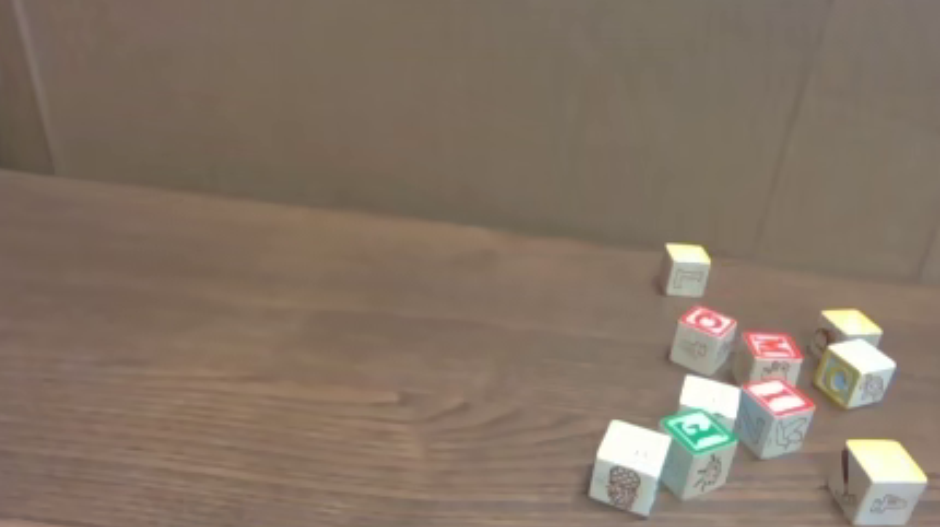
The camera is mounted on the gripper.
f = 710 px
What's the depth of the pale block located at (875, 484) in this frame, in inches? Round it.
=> 13
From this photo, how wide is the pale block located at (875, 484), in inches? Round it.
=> 2
